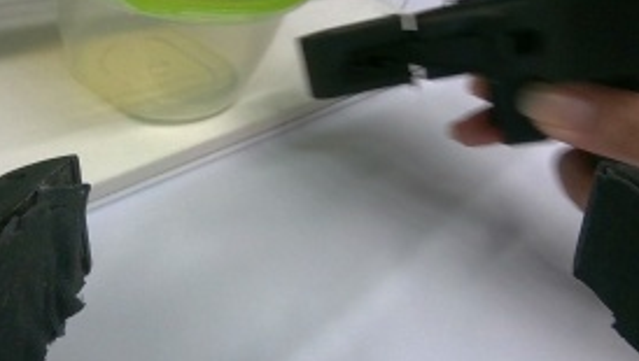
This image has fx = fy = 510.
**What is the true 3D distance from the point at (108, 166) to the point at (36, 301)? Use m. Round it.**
0.12 metres

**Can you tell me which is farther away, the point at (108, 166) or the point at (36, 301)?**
The point at (108, 166)

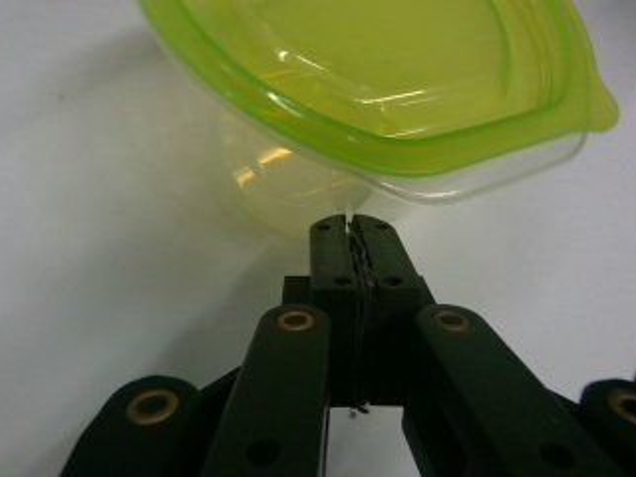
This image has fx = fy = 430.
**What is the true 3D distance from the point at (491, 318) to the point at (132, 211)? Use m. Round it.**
0.12 metres

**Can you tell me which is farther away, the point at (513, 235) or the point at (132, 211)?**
The point at (513, 235)

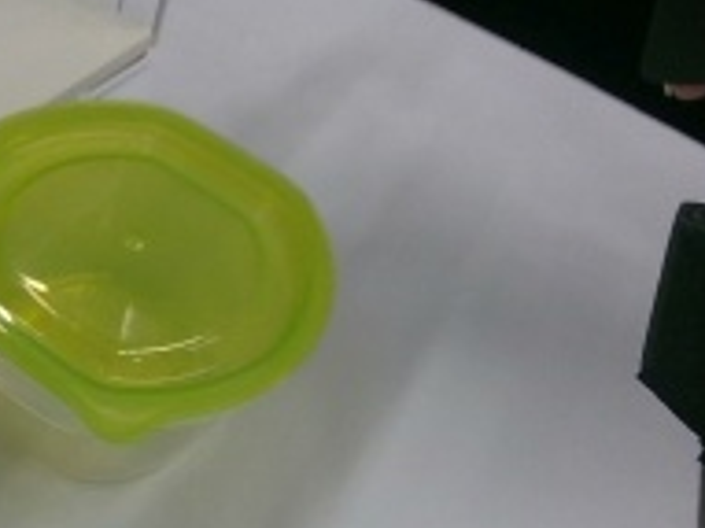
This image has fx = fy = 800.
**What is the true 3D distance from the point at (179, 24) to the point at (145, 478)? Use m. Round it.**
0.24 metres

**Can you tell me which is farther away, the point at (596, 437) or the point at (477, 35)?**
The point at (477, 35)

